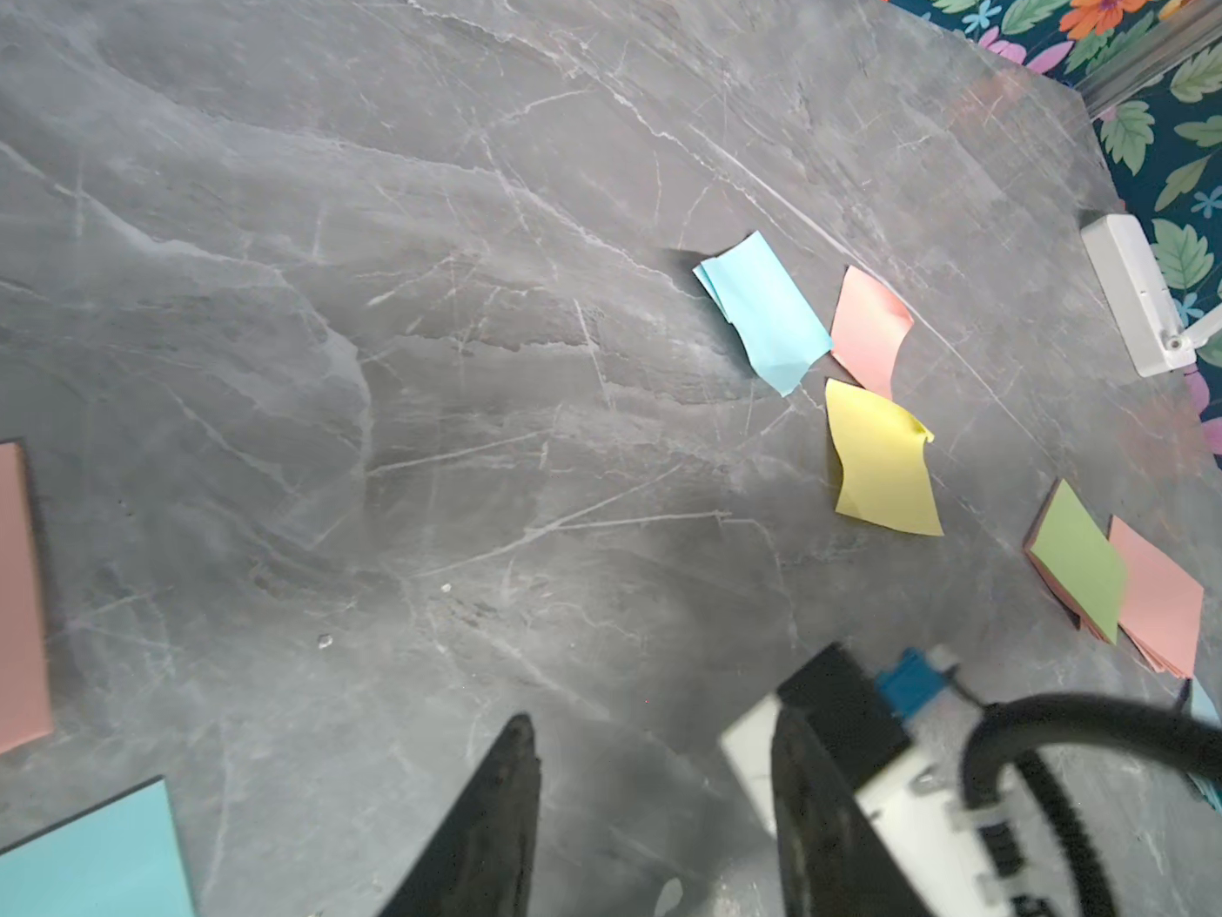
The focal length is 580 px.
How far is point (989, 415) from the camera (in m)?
0.400
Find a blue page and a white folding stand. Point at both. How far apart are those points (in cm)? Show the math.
Blue page: pixel (748, 283), depth ~ 31.7 cm
White folding stand: pixel (1165, 345), depth ~ 51.4 cm
Gap across the image ~ 39.8 cm
Depth gap = 51.4 - 31.7 = 19.7 cm
Straight-line distance = sqrt(gap across the image**2 + depth gap**2) = sqrt(39.8**2 + 19.7**2) = 44.4 cm
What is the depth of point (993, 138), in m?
0.529
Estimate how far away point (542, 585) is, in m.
0.226
